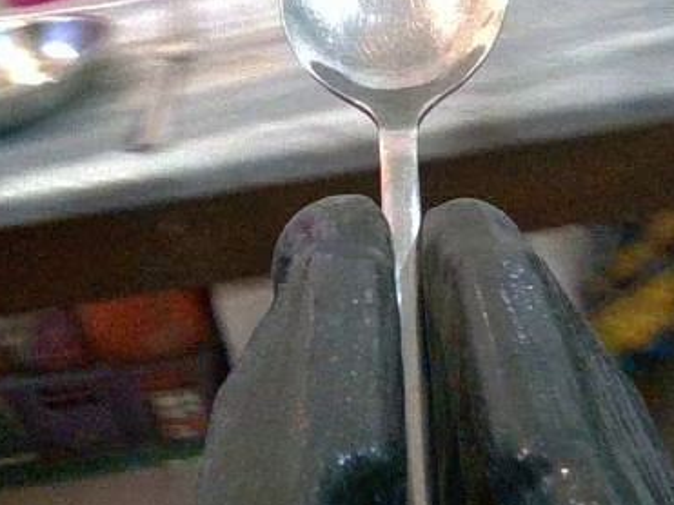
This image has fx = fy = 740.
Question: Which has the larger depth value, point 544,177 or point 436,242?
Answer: point 544,177

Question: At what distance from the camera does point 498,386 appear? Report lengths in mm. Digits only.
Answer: 63

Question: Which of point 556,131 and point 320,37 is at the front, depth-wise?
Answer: point 320,37

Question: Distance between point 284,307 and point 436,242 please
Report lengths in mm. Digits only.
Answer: 22

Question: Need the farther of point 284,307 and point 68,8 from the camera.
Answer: point 68,8

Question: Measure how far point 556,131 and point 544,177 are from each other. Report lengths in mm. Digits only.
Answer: 31

